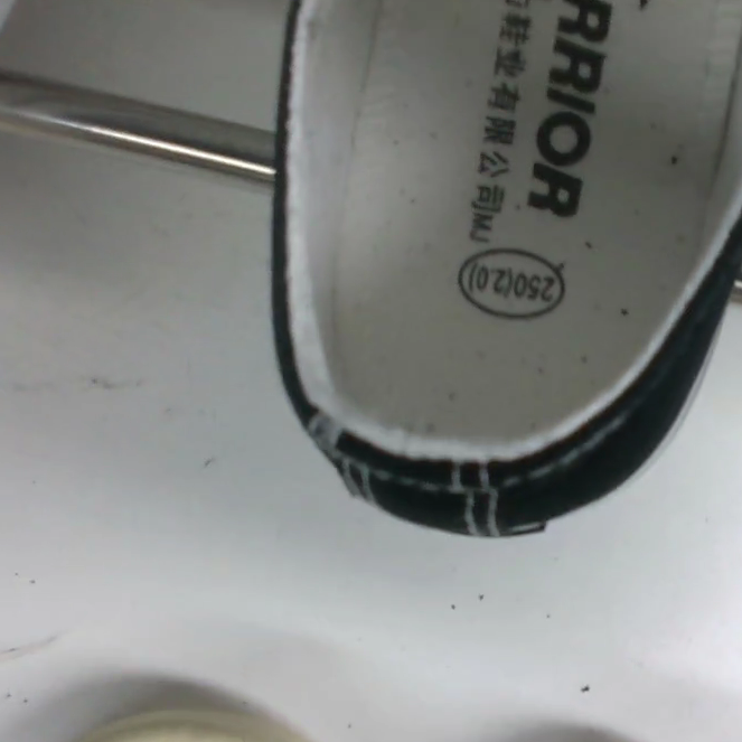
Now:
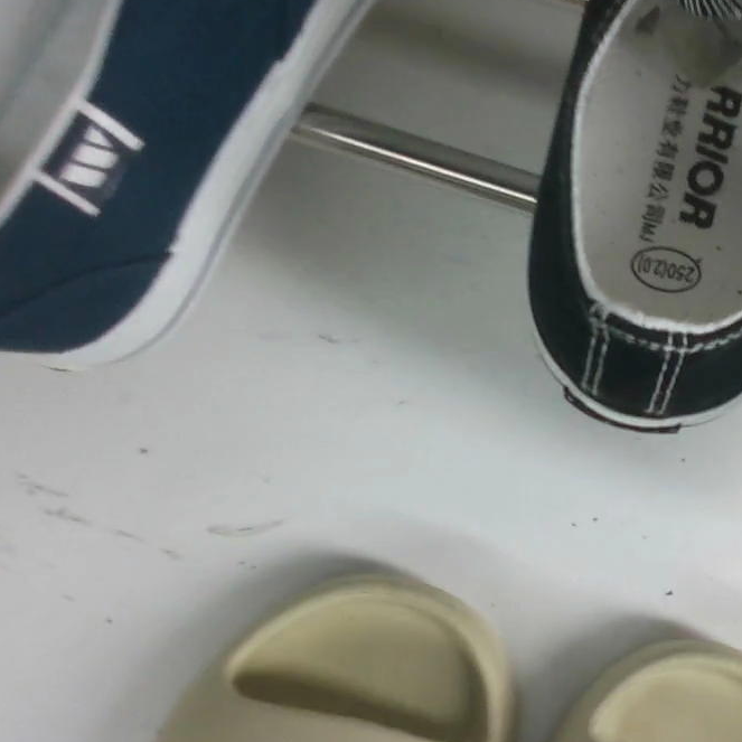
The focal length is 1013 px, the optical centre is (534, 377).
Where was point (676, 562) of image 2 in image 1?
[592, 648]
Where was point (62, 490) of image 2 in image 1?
out of view
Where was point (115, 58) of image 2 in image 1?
out of view
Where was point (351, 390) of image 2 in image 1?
[138, 450]
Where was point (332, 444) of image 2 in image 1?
[118, 527]
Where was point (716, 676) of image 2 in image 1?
out of view
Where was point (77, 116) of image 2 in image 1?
out of view
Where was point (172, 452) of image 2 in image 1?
out of view
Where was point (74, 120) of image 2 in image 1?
out of view
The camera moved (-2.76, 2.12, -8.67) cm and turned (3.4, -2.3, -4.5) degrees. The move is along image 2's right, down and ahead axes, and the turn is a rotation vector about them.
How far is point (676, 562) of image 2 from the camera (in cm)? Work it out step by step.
Same point in image 1: (592, 648)
Lens distortion: small
Corrected for the turn = (592, 648) rotated by (-3.4, 2.3, 4.5) degrees = (610, 720)
Parallax in y = 720 − 562 = 158 px
Pixels from centre = 720 − 377 = 343 px
Depth = (focal length × move down − pixels from centre × move ahead) ÷ parallax = (1013 × 2.12 − 343 × (-8.67)) ÷ 158 = (2147.56 − (-2973.81)) ÷ 158 = 5121.37 ÷ 158 = 32.4 cm
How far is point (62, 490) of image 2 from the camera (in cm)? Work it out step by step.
Same point in image 1: out of view, so can't triangulate
Depth by eye ≈ 34.2 cm
